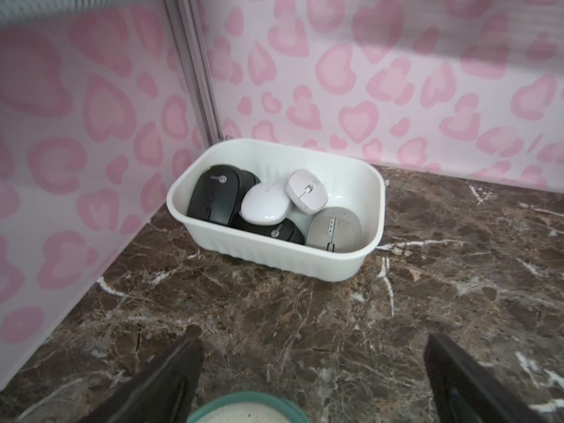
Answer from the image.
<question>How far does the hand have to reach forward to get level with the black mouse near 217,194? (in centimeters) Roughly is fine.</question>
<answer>21 centimeters or so.</answer>
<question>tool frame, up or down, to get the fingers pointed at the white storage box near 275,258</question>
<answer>For pointing at the white storage box near 275,258, the required vertical shift in the gripper frame is down.</answer>
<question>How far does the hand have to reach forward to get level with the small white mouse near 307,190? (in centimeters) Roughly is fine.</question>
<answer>21 centimeters or so.</answer>
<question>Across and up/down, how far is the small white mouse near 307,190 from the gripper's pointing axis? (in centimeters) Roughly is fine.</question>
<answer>It's 1 centimeter to the left and 2 centimeters down in the gripper's frame.</answer>
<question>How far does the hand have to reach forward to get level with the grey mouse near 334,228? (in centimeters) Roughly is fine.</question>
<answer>18 centimeters or so.</answer>
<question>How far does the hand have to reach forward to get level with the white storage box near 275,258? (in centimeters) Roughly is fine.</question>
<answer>15 centimeters or so.</answer>
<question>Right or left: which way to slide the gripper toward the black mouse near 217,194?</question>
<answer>Left for the black mouse near 217,194.</answer>
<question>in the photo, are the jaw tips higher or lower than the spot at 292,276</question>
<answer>In the photo, the jaw tips appear lower than the spot at 292,276.</answer>
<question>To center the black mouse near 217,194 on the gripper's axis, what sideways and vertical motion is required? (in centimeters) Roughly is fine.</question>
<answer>The alignment correction needed for the black mouse near 217,194 in the tool frame is 12 centimeters left and 3 centimeters down.</answer>
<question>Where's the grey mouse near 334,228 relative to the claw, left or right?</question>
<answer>The grey mouse near 334,228? right.</answer>
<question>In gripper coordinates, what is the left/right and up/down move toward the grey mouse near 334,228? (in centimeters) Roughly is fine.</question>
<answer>Aligning the claw with the grey mouse near 334,228 in the gripper's own frame takes 3 centimeters right and 6 centimeters down.</answer>
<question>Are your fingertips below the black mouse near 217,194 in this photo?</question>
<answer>Yes.</answer>
